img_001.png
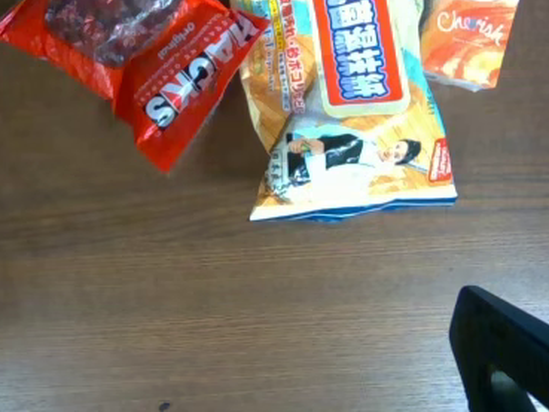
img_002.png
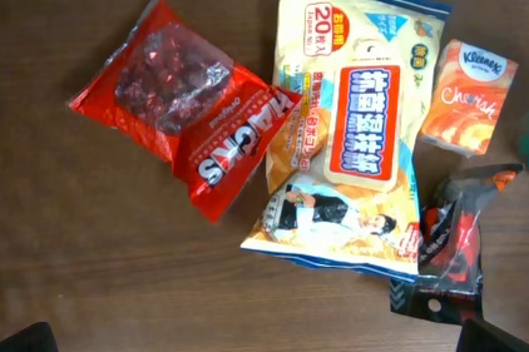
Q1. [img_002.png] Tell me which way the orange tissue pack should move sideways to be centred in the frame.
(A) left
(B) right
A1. (A) left

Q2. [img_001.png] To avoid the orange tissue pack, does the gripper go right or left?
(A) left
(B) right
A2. (A) left

